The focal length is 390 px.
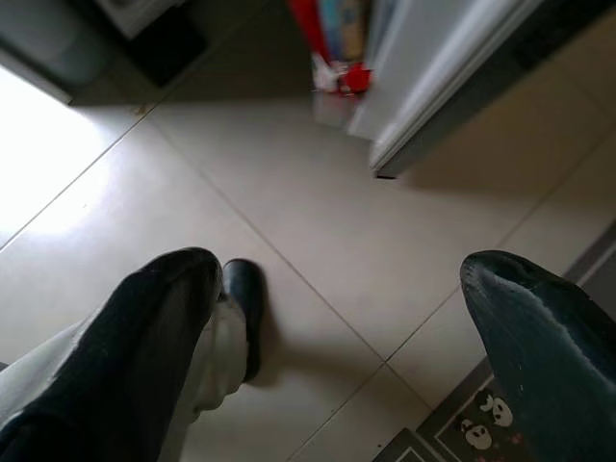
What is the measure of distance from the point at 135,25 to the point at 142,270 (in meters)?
0.639

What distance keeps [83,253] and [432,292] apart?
0.583m

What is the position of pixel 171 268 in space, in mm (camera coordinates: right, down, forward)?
(-28, 8, 80)

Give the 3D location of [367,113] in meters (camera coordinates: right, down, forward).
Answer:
(0.070, -0.136, 0.460)

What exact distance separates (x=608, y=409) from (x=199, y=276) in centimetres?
8.0

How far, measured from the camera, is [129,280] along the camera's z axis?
7.3 cm

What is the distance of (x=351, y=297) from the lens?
2.069 ft

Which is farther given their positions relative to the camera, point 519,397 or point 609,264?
point 609,264

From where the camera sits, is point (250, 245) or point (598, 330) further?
point (250, 245)

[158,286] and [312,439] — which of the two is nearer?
[158,286]

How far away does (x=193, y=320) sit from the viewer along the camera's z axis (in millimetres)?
89

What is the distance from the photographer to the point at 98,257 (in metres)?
0.644

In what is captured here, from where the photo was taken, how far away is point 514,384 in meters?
0.079

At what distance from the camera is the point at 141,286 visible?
0.071 m

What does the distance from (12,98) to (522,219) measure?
0.895 m

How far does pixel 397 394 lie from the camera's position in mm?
631

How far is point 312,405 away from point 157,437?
0.613m

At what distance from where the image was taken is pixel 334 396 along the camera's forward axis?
629 millimetres

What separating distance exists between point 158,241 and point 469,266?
0.618 m

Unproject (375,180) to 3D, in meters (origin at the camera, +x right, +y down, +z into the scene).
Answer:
(0.111, -0.077, 0.635)

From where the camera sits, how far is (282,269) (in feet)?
2.085
